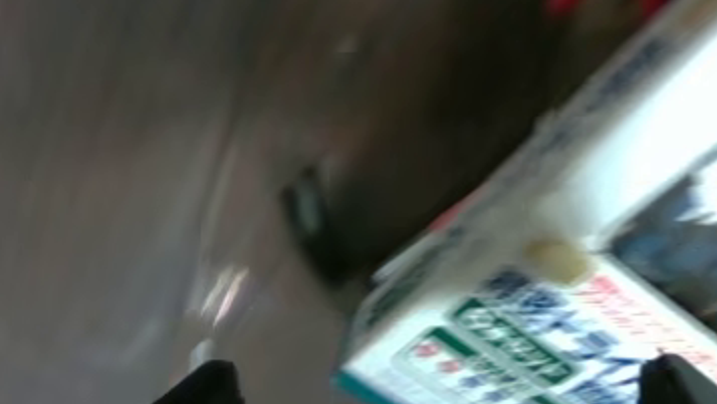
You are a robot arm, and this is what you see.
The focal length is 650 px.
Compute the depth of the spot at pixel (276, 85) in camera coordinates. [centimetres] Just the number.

17.4

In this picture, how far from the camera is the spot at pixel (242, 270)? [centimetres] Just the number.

19.9

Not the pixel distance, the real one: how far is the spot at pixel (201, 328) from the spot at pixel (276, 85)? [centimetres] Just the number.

8.3

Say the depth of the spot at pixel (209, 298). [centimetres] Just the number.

20.6

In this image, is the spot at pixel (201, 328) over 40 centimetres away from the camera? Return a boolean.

false

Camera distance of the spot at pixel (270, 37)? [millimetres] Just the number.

169

